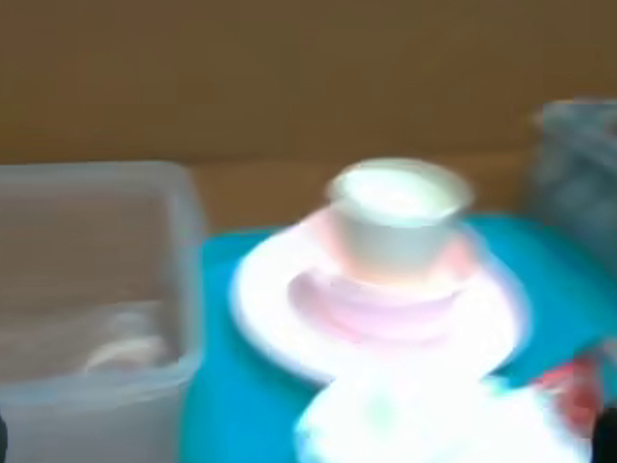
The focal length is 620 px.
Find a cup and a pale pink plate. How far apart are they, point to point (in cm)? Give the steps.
Cup: at (399, 196), depth ≈ 38.5 cm
Pale pink plate: at (323, 351), depth ≈ 35.9 cm
Difference in the image plane ≈ 10.3 cm
Depth difference = 38.5 − 35.9 = 2.6 cm
Distance = √(difference in the image plane² + depth difference²) = √(10.3² + 2.6²) = 10.6 cm
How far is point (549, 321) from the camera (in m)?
0.42
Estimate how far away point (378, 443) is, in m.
0.29
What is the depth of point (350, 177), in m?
0.39
